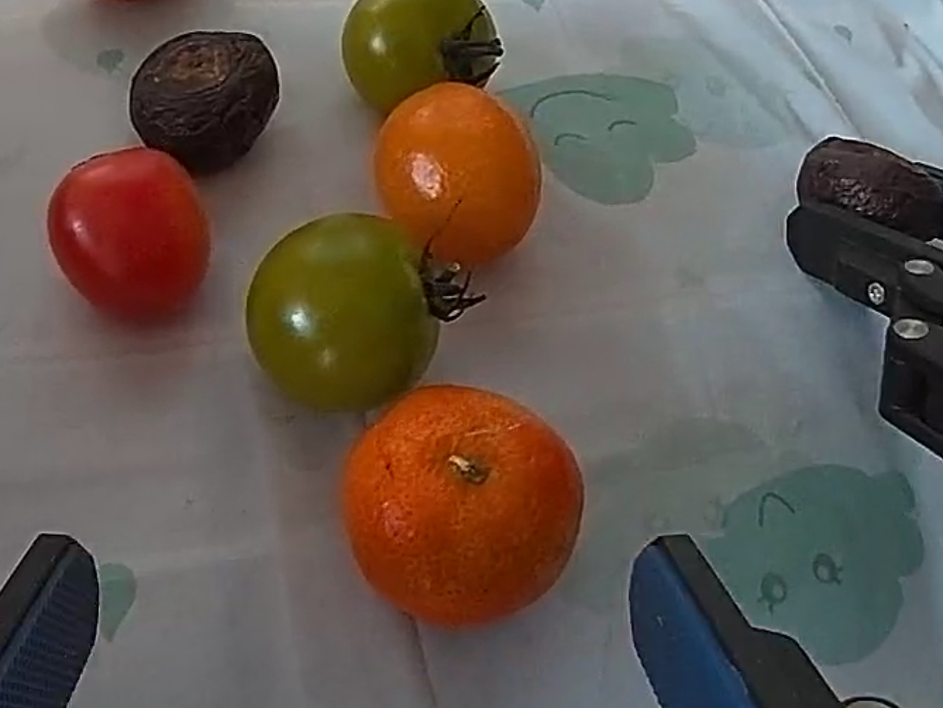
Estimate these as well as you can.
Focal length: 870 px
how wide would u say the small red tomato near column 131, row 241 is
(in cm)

It's about 3.0 cm across.

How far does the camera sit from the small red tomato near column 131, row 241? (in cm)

Its depth is about 15.8 cm.

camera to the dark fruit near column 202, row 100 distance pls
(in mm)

That's 182 mm.

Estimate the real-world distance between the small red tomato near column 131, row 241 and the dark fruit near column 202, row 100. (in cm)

Straight line: 4.1 cm.

